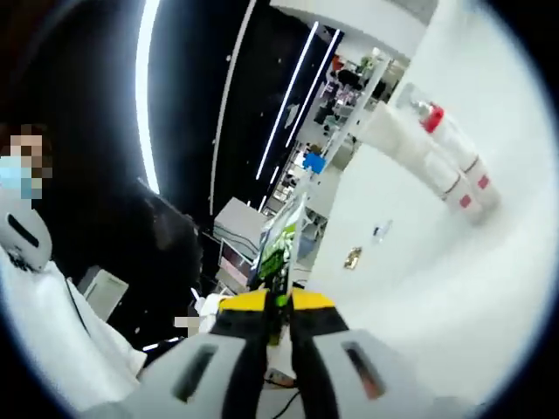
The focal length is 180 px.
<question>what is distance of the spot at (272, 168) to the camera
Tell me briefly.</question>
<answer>The estimated depth of the spot at (272, 168) from the camera is 5.99 m.</answer>
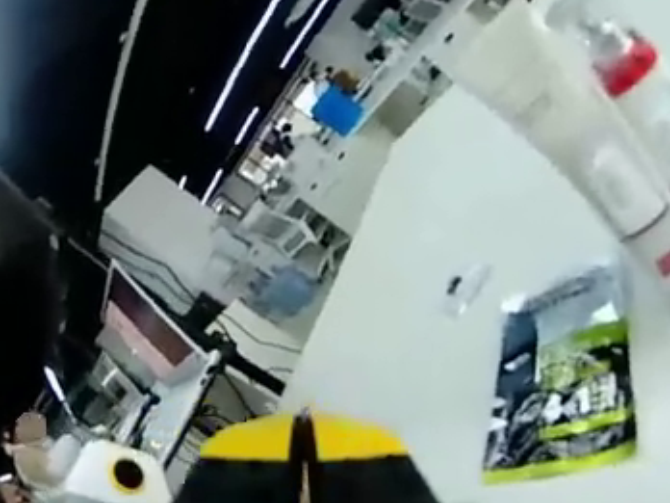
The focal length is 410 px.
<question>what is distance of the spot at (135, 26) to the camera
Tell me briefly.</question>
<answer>The estimated depth of the spot at (135, 26) from the camera is 2.52 m.</answer>
